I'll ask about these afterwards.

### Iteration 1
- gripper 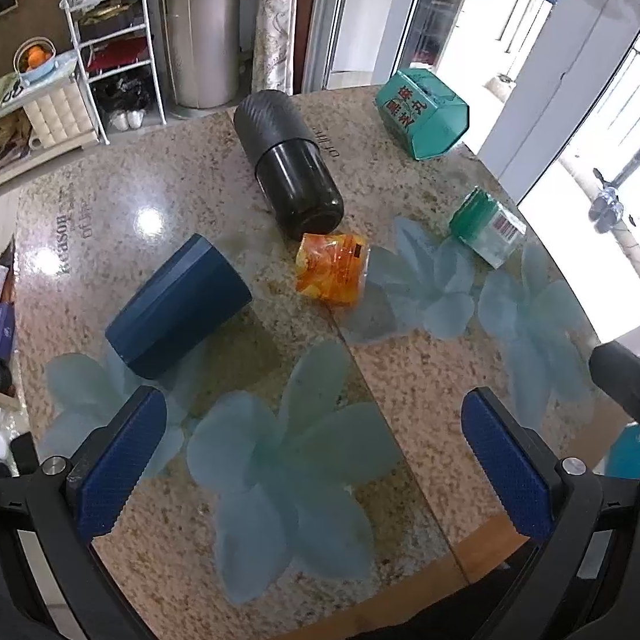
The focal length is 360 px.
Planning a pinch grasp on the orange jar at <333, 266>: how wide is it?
2.3 in

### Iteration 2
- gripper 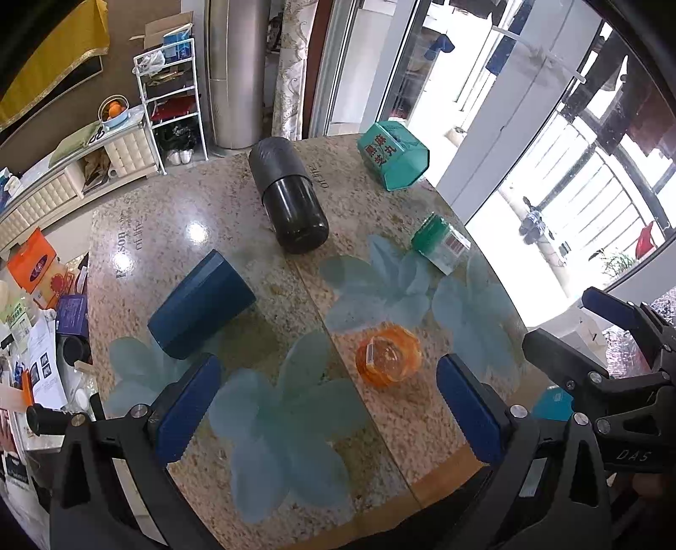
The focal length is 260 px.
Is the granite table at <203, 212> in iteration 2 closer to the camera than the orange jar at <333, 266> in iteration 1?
No
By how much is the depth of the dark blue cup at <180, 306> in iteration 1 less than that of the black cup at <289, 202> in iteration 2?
2.0 in
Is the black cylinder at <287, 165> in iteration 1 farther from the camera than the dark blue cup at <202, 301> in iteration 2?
Yes
